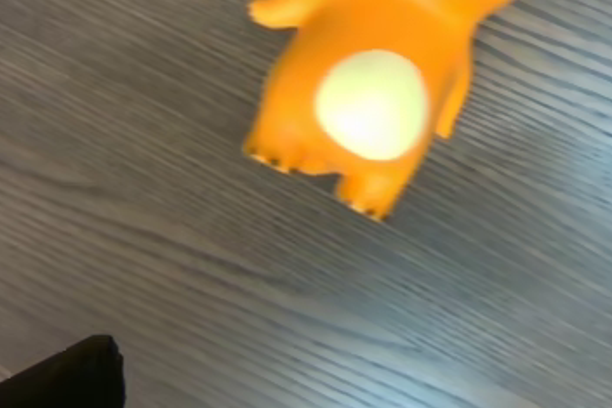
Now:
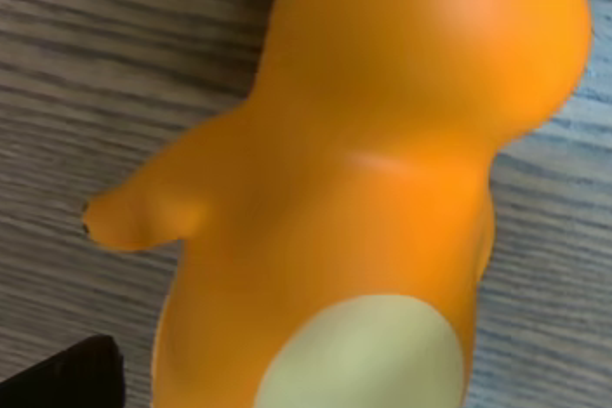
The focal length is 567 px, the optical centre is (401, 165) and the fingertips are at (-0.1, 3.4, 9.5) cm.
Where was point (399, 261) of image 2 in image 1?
[408, 42]
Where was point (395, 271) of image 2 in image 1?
[405, 46]
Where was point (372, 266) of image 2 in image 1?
[395, 39]
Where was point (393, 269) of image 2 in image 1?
[405, 45]
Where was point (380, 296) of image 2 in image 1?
[393, 54]
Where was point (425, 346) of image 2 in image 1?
[412, 87]
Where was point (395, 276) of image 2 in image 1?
[404, 49]
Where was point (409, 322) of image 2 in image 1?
[407, 72]
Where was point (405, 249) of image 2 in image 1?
[414, 38]
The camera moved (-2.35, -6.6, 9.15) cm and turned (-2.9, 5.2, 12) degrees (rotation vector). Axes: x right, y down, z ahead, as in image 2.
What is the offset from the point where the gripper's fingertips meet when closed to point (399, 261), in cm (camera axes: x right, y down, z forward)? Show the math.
In image 1: (408, 42)
Lens distortion: small
Without the rotation = (408, 42) rotated by (2.9, -5.2, -12) degrees = (327, 18)
Disparity in y = 18 - 261 = -243 px
Pixels from centre = 18 - 165 = -147 px
Depth = (focal length × move down - pixels from centre × move ahead) / disparity = (567 × (-6.6) - (-147) × 9.15) / (-243) = (-3742.2 - (-1345.05)) / (-243) = -2397.15 / (-243) = 9.9 cm
Right of the camera = (x - centre x) × depth / focal length = (399 - 401) × 9.9 / 567 = 0.0 cm
Down from the camera = (y - centre y) × depth / focal length = (261 - 165) × 9.9 / 567 = 1.7 cm
From the fingertips = (right, down, depth) - fingertips = (0.0, 1.7, 9.9) - (-0.1, 3.4, 9.5) = (0.1, -1.7, 0.4) cm
Between the fingers? maybe
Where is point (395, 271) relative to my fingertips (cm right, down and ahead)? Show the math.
In image 1: (405, 46)
Lens distortion: small
Without the rotation = (405, 46) rotated by (2.9, -5.2, -12) degrees = (325, 22)
Disparity in y = 22 - 271 = -249 px
Pixels from centre = 22 - 165 = -143 px
Depth = (focal length × move down - pixels from centre × move ahead) / disparity = (567 × (-6.6) - (-143) × 9.15) / (-249) = (-3742.2 - (-1308.45)) / (-249) = -2433.75 / (-249) = 9.8 cm
Right of the camera = (x - centre x) × depth / focal length = (395 - 401) × 9.8 / 567 = -0.1 cm
Down from the camera = (y - centre y) × depth / focal length = (271 - 165) × 9.8 / 567 = 1.8 cm
From the fingertips = (right, down, depth) - fingertips = (-0.1, 1.8, 9.8) - (-0.1, 3.4, 9.5) = (0.0, -1.6, 0.3) cm
Between the fingers? maybe
